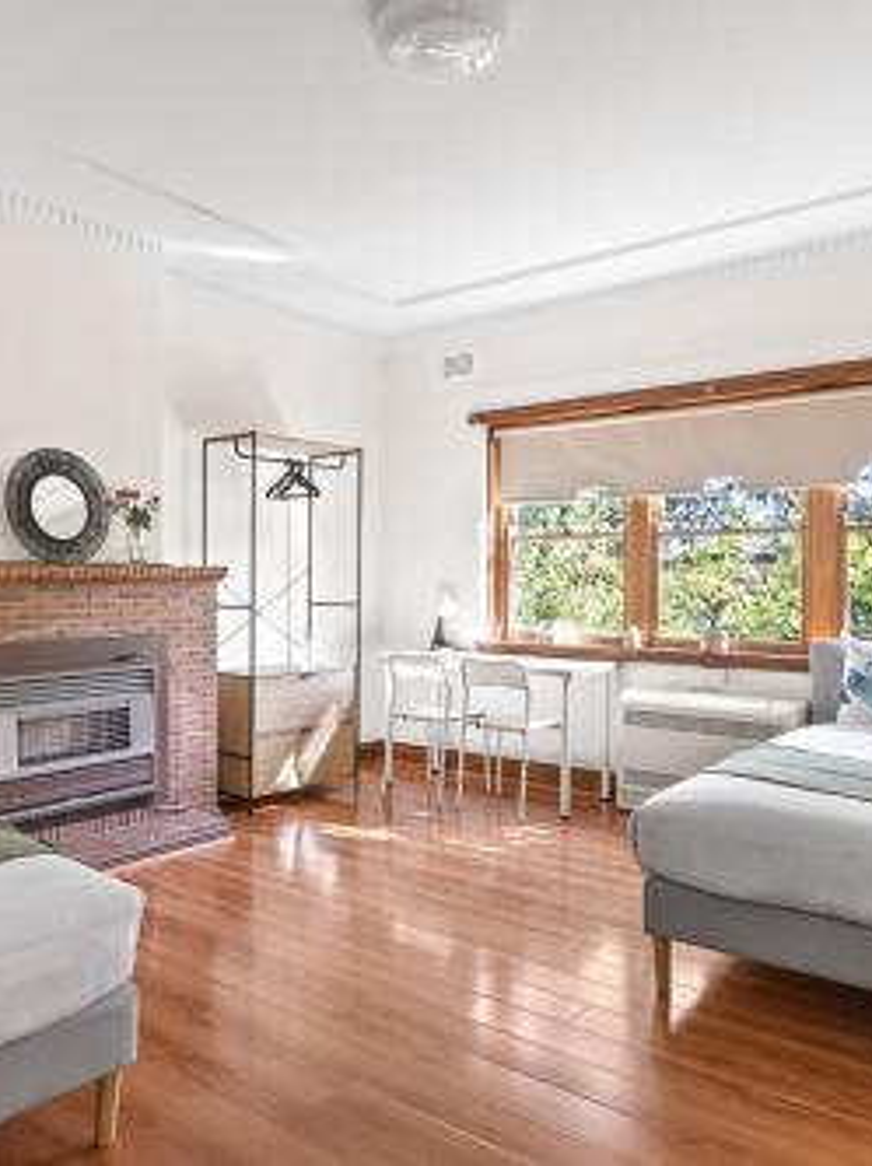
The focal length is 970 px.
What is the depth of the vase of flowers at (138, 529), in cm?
464.1
